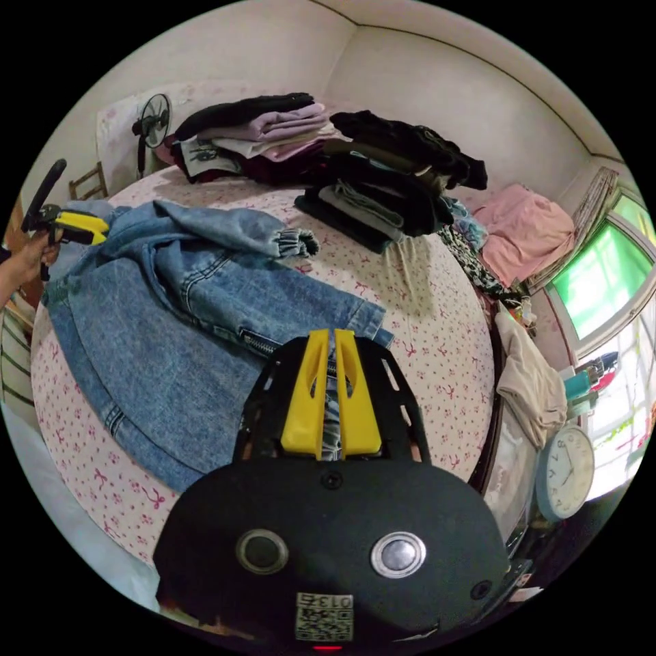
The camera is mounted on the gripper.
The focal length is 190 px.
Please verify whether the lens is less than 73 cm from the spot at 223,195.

Yes.

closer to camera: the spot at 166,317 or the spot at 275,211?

The spot at 166,317.

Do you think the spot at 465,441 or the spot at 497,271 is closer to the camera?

The spot at 465,441.

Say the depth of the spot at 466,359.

~42.5 cm.

